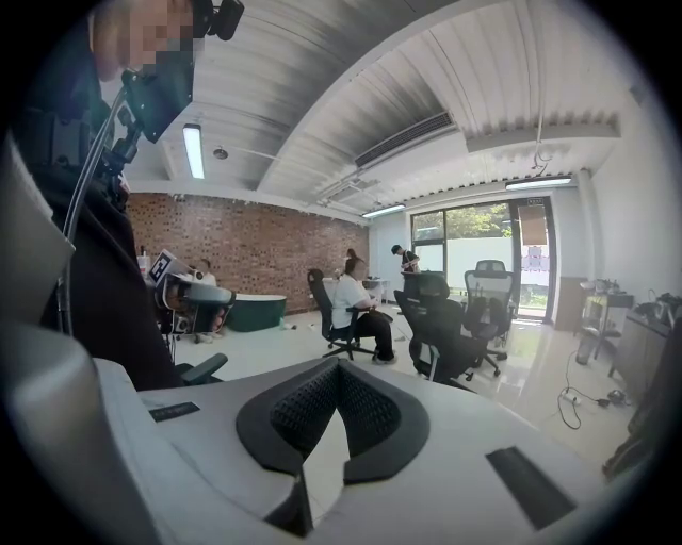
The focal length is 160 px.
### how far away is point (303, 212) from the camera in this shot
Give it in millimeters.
I'd estimate 4504 millimeters.

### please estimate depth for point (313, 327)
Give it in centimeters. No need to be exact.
Around 349 centimeters.

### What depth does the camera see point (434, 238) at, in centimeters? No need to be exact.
About 470 centimeters.

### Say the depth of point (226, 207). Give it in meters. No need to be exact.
Somewhere near 3.19 meters.

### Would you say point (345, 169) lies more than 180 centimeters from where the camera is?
Yes.

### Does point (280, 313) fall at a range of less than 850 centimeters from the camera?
Yes.

